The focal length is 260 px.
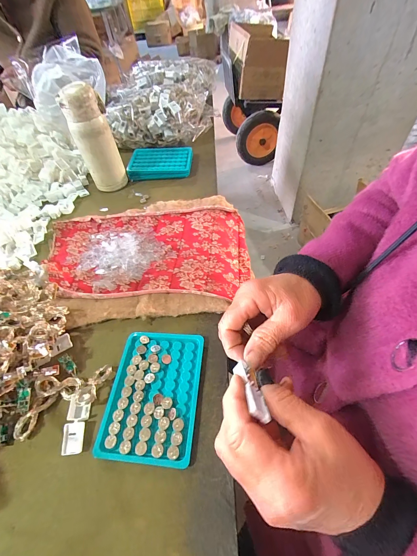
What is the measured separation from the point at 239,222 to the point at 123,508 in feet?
1.333

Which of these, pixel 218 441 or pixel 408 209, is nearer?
pixel 218 441

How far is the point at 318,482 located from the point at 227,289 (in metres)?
0.231

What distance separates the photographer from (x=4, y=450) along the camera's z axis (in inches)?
10.35

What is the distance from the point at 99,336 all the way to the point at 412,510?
33.2 centimetres

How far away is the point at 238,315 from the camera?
25.1cm

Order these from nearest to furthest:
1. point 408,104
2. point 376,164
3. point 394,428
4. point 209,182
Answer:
point 394,428 < point 209,182 < point 408,104 < point 376,164

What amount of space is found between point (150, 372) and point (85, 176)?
466mm

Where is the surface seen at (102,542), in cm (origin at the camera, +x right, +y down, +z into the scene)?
(-8.9, 22.2, 21.6)

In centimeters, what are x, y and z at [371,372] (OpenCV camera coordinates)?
(14.5, 8.4, 22.9)

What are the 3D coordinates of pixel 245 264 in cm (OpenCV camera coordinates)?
(5.8, -2.1, 40.9)

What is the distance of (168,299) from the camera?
35.0cm

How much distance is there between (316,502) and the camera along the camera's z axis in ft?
0.513

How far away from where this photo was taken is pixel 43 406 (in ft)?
0.918

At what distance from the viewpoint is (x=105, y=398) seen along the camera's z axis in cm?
28.7

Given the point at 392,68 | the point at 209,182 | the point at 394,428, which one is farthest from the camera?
the point at 392,68

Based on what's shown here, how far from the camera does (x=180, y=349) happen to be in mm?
310

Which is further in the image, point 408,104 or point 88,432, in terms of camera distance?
point 408,104

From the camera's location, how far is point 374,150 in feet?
3.660

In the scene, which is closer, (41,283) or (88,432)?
(88,432)

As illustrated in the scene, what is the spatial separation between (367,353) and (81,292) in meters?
0.356

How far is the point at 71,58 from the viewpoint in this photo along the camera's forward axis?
0.595 metres

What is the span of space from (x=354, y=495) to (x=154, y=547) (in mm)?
168
